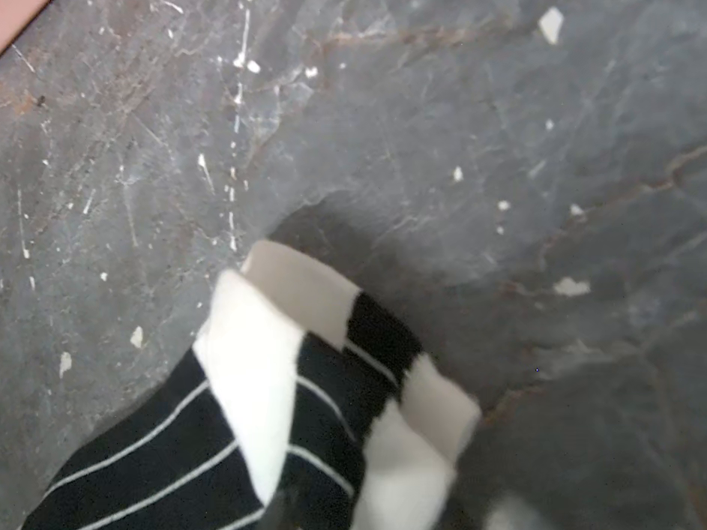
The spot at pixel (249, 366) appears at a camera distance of 12 centimeters.
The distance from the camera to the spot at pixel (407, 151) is 11 centimeters.
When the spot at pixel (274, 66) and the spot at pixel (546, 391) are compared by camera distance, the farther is the spot at pixel (274, 66).
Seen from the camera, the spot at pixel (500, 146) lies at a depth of 10 centimeters.
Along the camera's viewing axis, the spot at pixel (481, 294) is 11 centimeters out.
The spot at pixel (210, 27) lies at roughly 15 centimeters from the camera.
